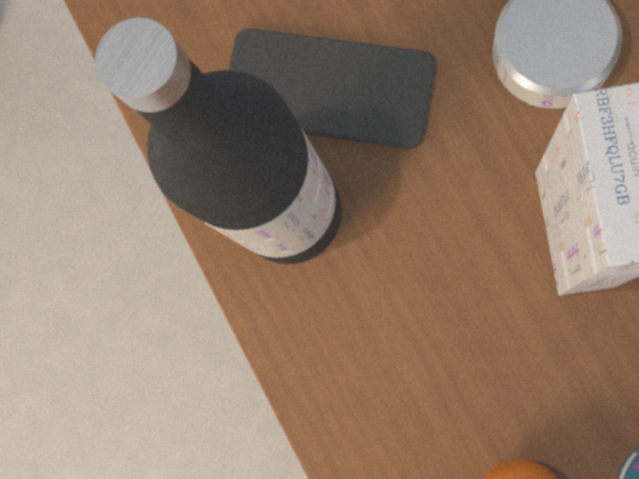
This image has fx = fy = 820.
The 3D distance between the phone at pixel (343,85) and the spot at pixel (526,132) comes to 0.135 m.
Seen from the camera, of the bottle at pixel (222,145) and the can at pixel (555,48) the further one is the can.
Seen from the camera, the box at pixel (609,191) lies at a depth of 0.391 m.
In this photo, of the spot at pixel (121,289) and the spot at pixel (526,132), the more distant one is the spot at pixel (121,289).
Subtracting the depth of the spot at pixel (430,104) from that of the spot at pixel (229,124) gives -0.228 m.
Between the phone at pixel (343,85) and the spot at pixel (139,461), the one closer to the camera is the phone at pixel (343,85).
